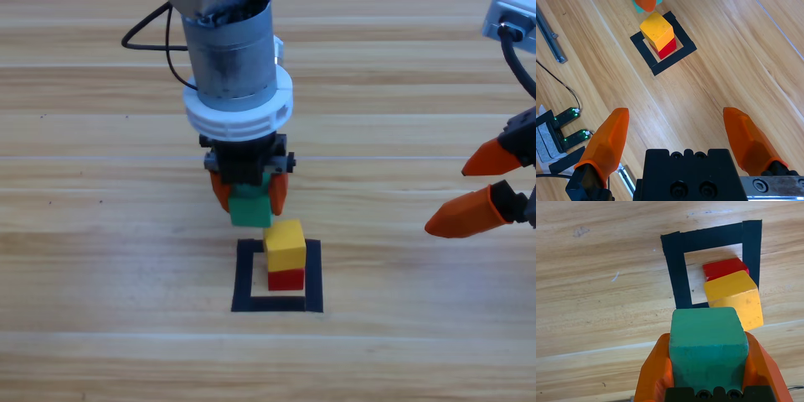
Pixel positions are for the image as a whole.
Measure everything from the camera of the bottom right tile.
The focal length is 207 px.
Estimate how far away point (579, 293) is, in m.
0.237
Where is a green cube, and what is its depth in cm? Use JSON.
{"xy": [706, 347], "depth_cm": 10.7}
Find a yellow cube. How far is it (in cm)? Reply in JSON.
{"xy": [733, 299], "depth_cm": 16.3}
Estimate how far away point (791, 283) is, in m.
0.244
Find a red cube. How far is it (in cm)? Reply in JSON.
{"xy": [725, 268], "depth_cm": 20.4}
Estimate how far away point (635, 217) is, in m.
0.196
